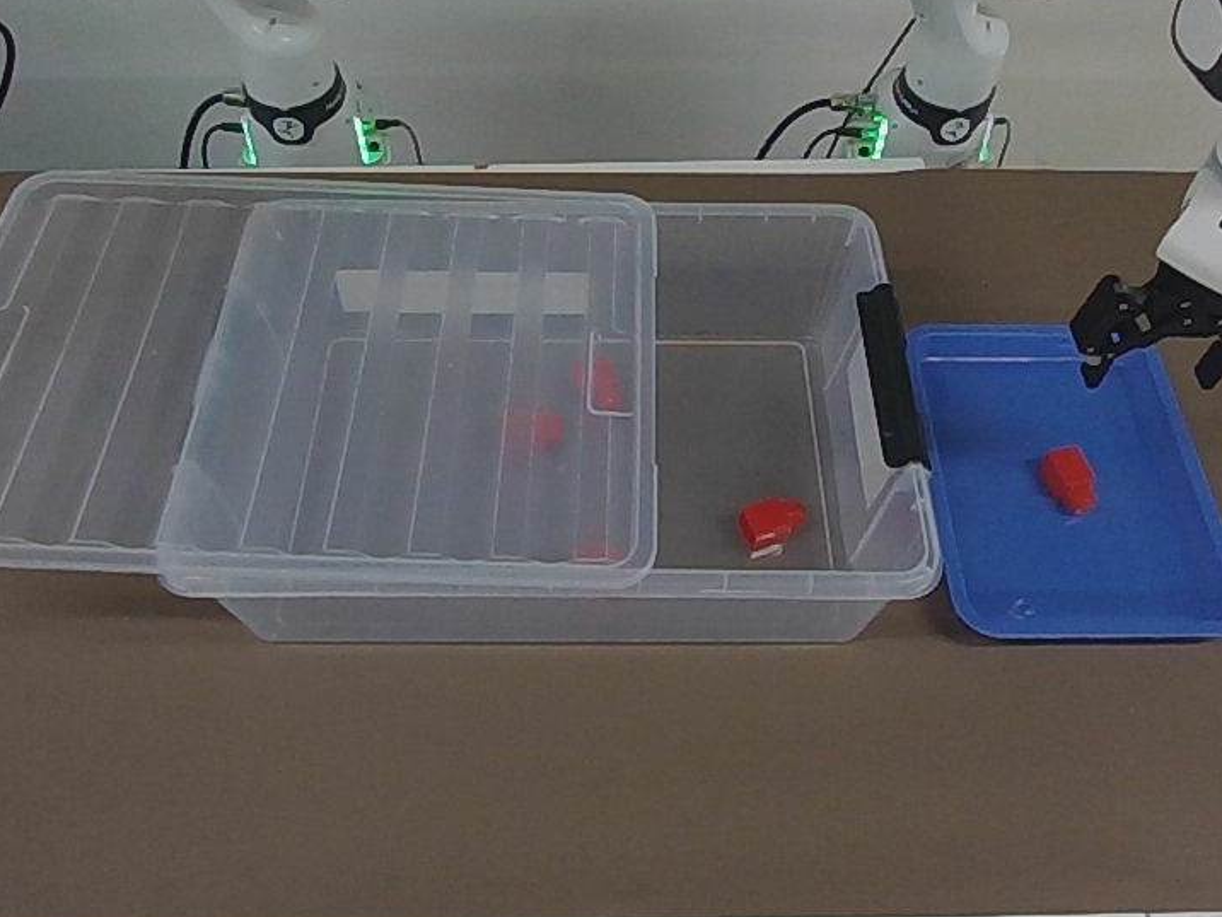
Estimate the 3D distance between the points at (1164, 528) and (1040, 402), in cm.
16.4
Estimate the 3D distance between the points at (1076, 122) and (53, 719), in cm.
195.5
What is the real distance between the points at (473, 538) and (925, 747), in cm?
41.7
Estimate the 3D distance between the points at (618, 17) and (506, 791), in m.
1.363
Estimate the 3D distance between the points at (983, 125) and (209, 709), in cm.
111.4
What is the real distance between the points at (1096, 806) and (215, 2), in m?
1.157
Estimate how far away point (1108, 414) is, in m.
1.052
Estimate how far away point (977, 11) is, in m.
1.187
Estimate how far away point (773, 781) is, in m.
0.844
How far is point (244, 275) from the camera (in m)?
0.906
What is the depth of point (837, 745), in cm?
86.2
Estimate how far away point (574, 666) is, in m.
0.899
